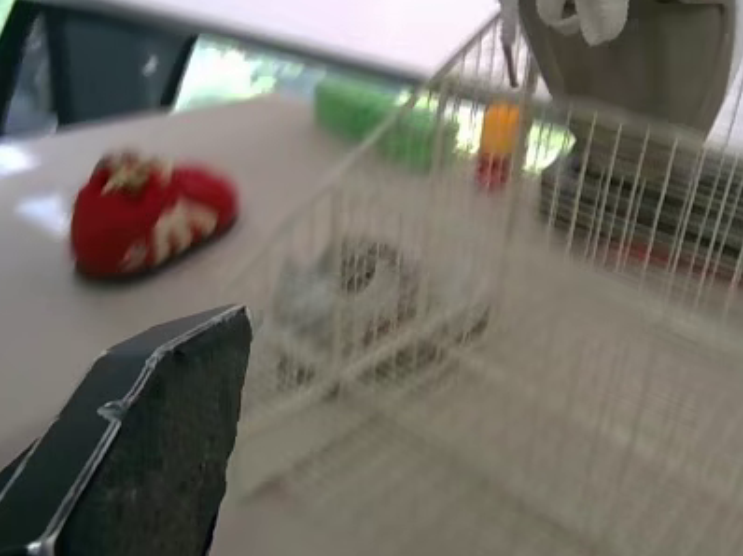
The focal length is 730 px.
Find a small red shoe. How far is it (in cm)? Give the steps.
Position in the image: (146, 213)
Edges: (73, 215), (236, 215)
Size in pixels = 236 − 73 = 163 px
True size ≈ 10.5 cm
Depth = focal length × true size ÷ size in pixels = 730 × 10.5 ÷ 163 = 47.0 cm
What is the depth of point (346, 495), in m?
0.327
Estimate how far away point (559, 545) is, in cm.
31.6
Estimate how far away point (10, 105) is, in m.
1.016
